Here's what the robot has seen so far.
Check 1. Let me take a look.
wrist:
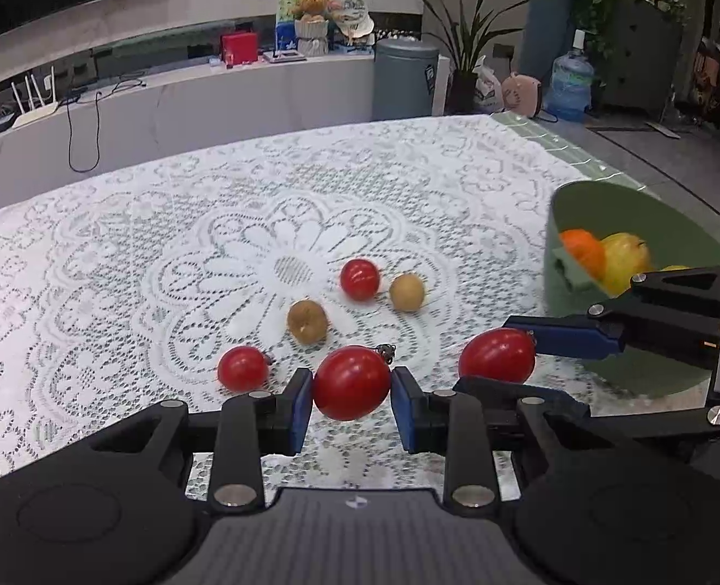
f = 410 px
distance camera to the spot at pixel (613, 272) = 257 millimetres
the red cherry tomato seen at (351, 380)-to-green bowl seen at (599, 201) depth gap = 161 millimetres
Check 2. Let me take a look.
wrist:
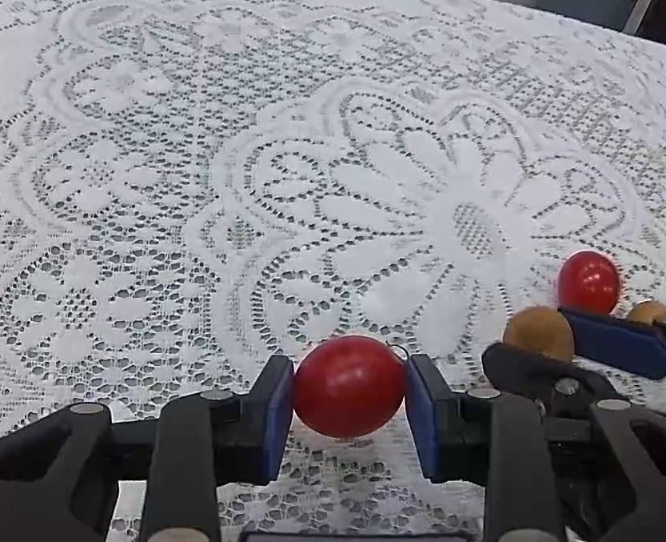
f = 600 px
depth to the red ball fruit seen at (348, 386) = 145 millimetres
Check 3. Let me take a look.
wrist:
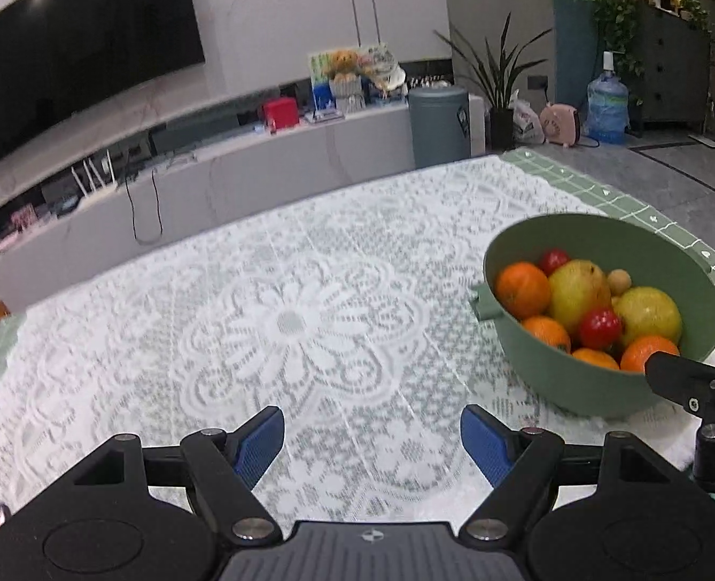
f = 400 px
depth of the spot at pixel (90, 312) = 478 millimetres
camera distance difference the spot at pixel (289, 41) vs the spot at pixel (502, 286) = 1238 millimetres
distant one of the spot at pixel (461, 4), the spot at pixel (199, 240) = The spot at pixel (461, 4)
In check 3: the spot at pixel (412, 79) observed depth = 1772 millimetres
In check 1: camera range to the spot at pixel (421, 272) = 326 millimetres
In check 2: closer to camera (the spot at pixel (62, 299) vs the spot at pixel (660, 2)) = The spot at pixel (62, 299)
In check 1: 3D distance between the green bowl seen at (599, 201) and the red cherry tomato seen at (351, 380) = 288 millimetres
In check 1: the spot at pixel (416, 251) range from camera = 344 millimetres
